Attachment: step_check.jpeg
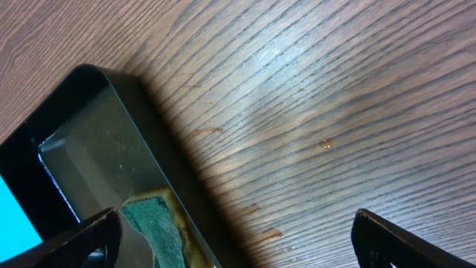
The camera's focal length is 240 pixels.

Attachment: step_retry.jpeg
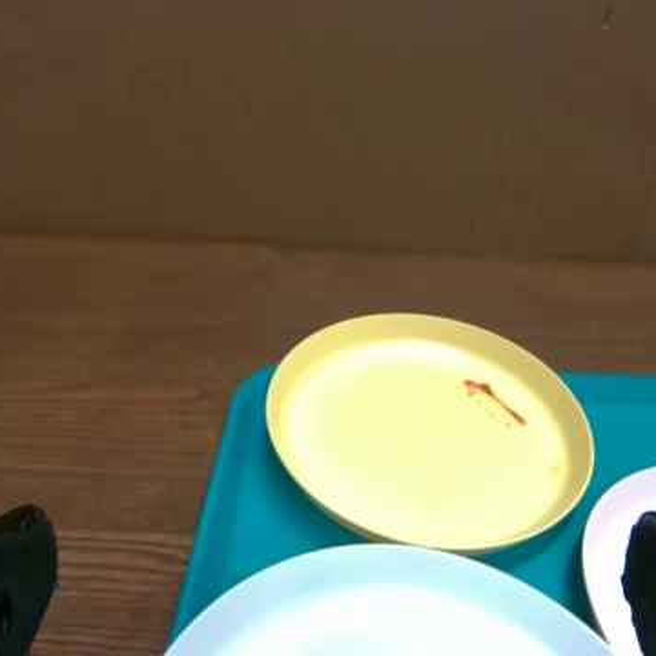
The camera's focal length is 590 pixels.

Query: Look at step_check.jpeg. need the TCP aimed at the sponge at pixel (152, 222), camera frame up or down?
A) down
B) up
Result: A
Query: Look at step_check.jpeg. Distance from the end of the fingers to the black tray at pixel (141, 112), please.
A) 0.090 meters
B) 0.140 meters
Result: B
